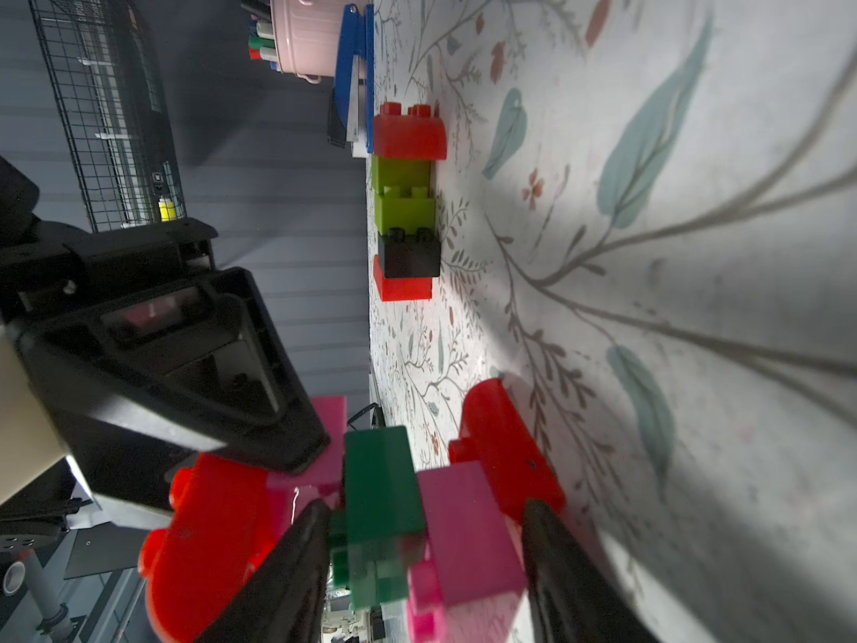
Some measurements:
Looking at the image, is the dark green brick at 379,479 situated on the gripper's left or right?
left

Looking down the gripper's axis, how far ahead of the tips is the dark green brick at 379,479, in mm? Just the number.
8

